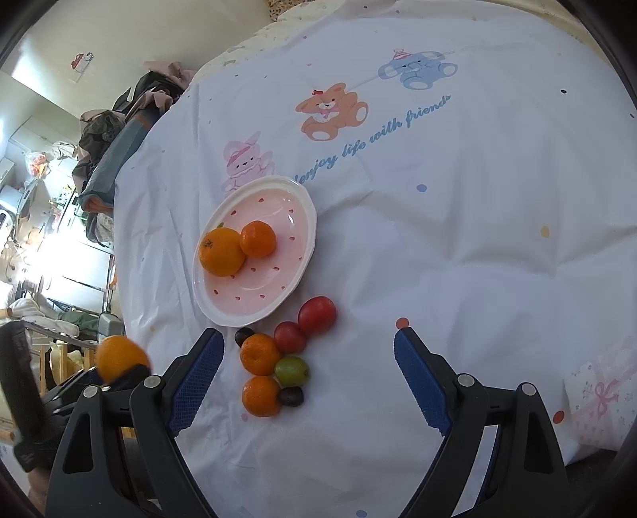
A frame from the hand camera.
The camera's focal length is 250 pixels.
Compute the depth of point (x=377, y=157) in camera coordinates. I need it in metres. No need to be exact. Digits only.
0.25
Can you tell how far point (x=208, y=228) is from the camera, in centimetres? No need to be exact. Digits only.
34
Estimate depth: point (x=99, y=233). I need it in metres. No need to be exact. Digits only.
0.69
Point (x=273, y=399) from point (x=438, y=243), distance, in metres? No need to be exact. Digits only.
0.21
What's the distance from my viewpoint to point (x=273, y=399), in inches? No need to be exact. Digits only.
8
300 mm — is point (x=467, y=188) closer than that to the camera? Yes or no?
yes
